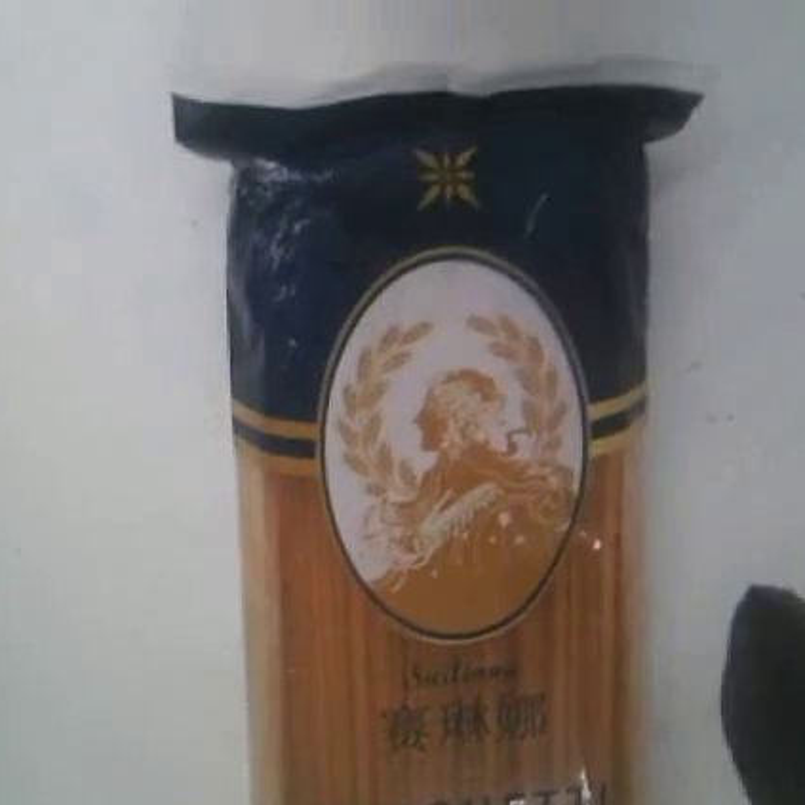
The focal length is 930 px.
Query: By how much, and which way, is the spaghetti pack off to the side of the gripper (meters)?
Result: Maybe 0.016 metres right.
Query: How far off is the spaghetti pack from whoever took this picture (meters)?
Result: About 0.181 metres.
